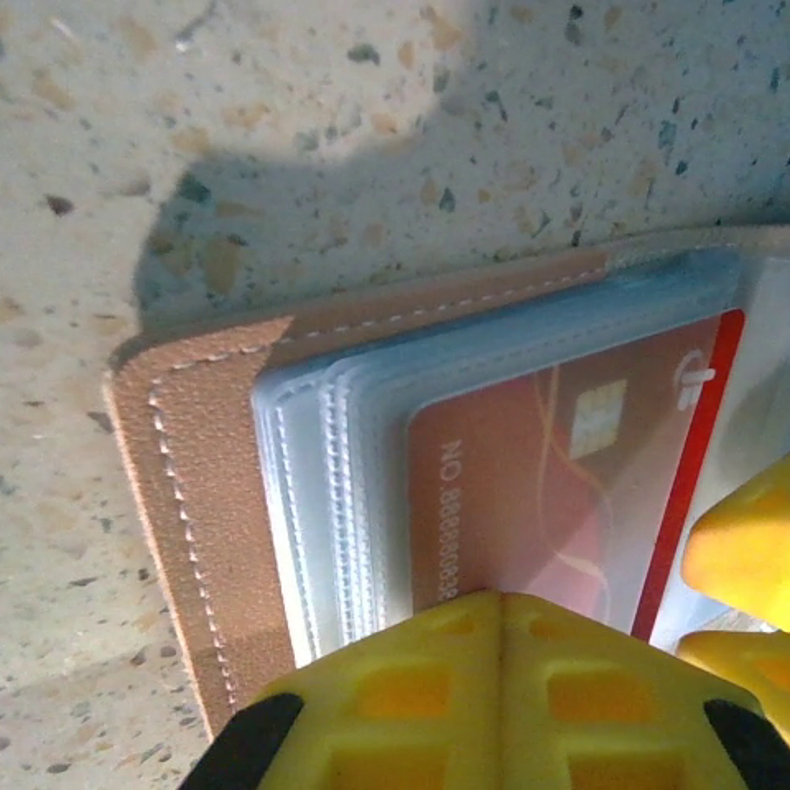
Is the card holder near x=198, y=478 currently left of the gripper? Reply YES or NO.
YES
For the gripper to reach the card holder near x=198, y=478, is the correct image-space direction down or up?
up
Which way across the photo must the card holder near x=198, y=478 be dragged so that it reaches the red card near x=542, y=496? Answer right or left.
right
